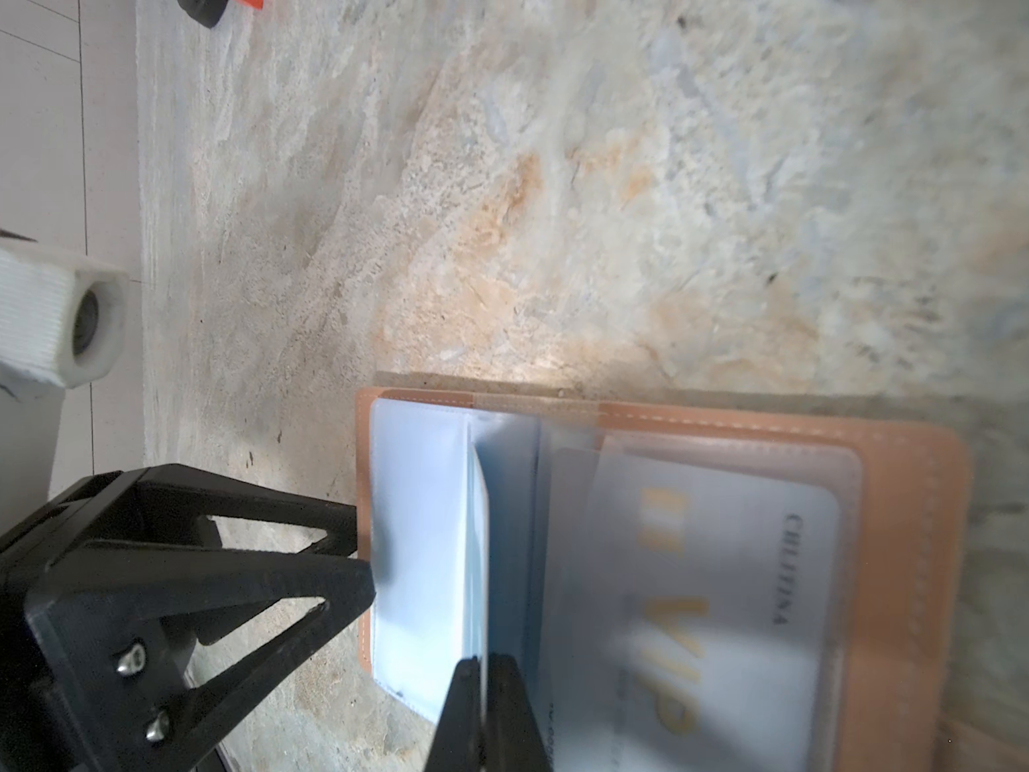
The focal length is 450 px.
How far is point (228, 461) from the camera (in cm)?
31.7
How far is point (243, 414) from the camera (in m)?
0.29
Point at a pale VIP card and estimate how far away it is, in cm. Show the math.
Pixel: (696, 592)
Opposite edges: (558, 619), (822, 655)
Apparent span = sqrt((822 - 558)^2 + (655 - 619)^2) = 266 px
Real span ≈ 5.2 cm
Distance from the camera = focal length * real span / apparent span = 450 * 5.2 / 266 = 8.8 cm
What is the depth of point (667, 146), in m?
0.10
